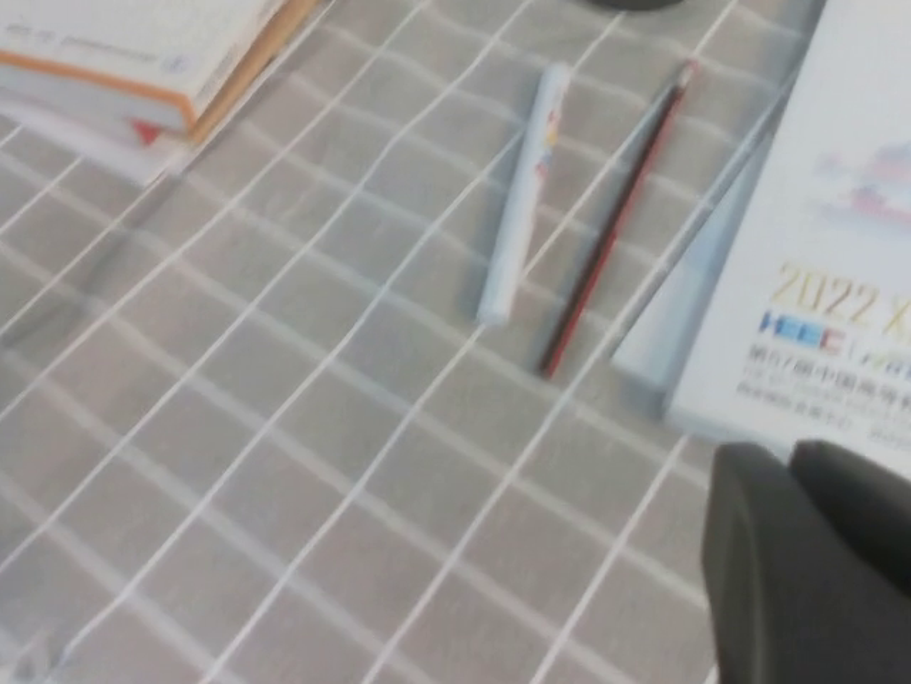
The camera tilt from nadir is 31 degrees.
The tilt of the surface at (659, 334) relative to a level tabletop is 1 degree.
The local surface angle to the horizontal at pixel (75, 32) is 1 degree.
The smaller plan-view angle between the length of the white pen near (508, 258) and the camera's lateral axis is 76 degrees.
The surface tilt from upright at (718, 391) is 88 degrees.
